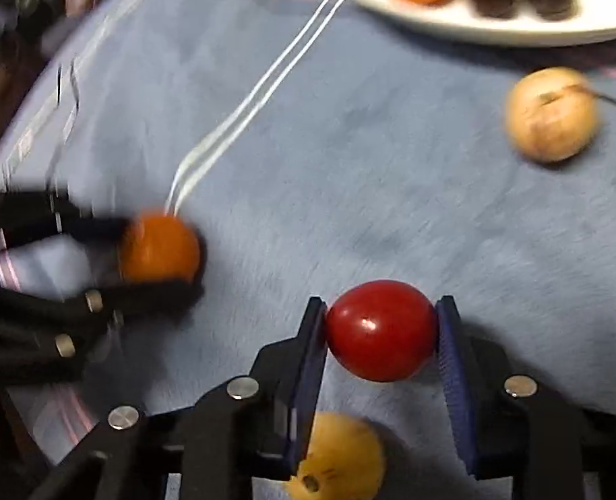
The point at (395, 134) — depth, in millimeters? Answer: 191 mm.
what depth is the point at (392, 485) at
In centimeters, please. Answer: 13.6 cm.
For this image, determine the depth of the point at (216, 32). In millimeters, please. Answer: 284 mm.
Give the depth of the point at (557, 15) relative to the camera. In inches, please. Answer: 6.5 in.
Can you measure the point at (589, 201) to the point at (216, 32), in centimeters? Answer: 28.1 cm.
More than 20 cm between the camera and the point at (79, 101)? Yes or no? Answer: Yes.
